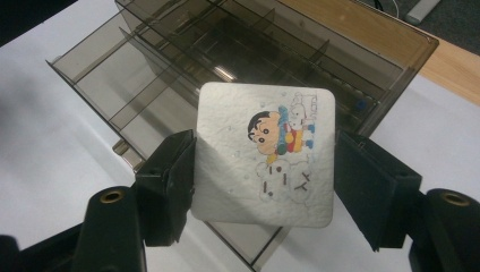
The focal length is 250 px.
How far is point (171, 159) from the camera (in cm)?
7.3
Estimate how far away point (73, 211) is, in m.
0.243
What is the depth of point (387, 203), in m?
0.065
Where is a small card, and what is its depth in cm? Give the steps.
Pixel: (265, 125)
Endpoints: (196, 150), (333, 159)
Size in the image = √((333 − 196)² + (159 − 150)²) = 137 px
Actual size ≈ 4.8 cm
Distance = focal length × actual size ÷ size in the image = 250 × 4.8 ÷ 137 = 8.8 cm
